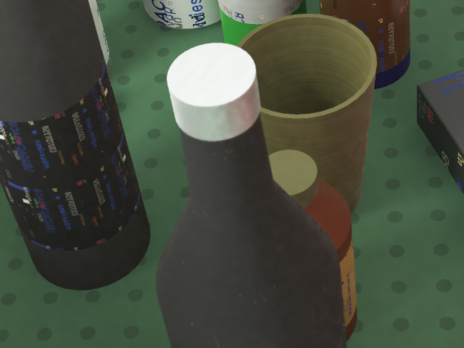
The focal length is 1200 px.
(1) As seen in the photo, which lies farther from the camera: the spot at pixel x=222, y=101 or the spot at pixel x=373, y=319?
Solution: spot at pixel x=373, y=319
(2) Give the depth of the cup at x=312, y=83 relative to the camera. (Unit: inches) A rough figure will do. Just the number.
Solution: 29
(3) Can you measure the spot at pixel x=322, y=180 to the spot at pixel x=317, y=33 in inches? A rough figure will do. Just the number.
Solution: 3
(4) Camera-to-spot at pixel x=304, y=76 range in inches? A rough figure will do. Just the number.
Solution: 28
